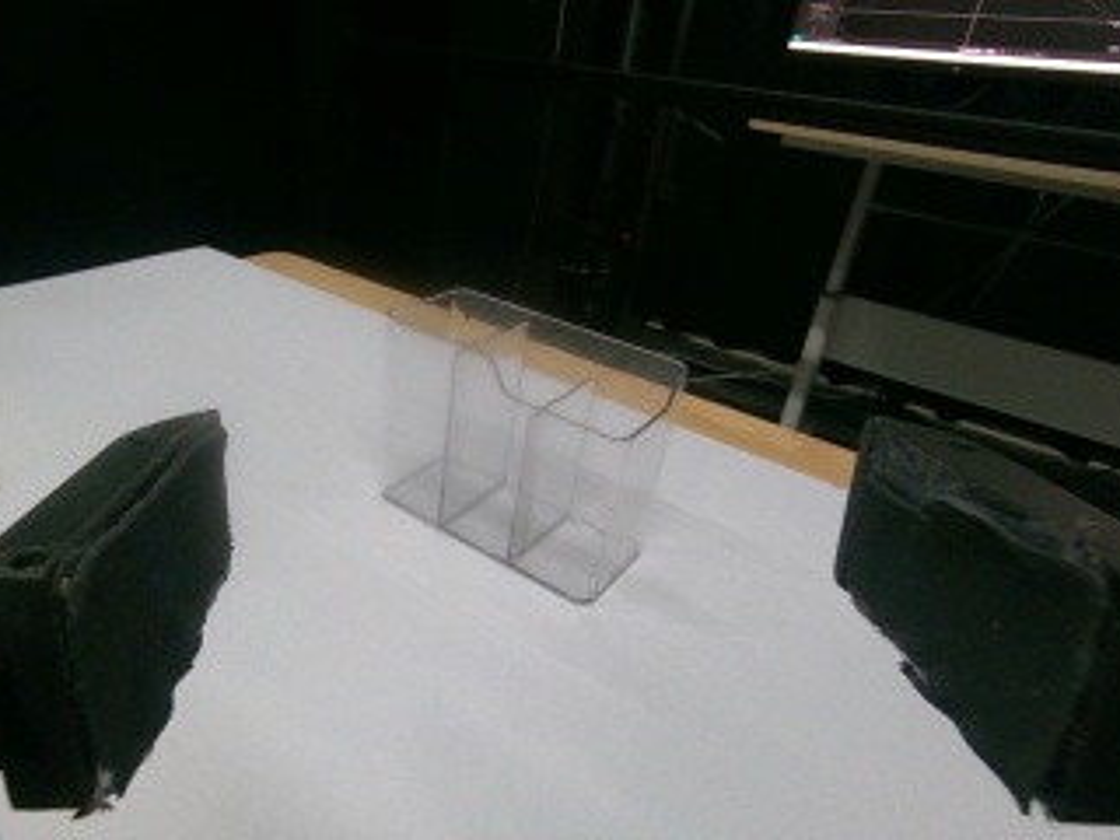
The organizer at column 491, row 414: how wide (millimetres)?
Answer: 129 millimetres
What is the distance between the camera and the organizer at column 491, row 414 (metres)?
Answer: 0.332 metres
